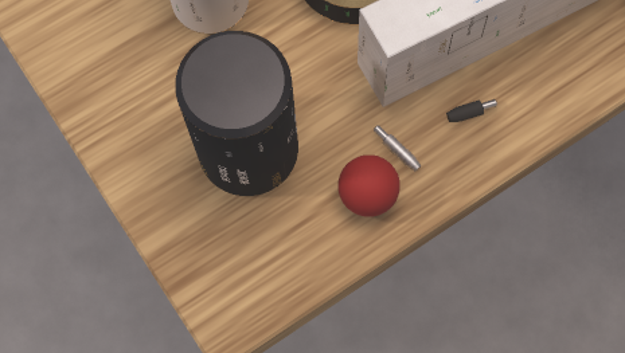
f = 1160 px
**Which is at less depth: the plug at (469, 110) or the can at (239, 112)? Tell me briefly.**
The can, I think.

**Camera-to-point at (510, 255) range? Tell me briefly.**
I'd say 162.9 cm.

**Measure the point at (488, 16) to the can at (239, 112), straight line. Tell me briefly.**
I'd say 17.8 cm.

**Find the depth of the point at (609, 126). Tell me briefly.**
Its depth is about 168.3 cm.

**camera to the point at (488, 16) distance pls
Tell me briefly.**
Somewhere near 71.9 cm.

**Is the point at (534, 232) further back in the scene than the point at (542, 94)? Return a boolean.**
true

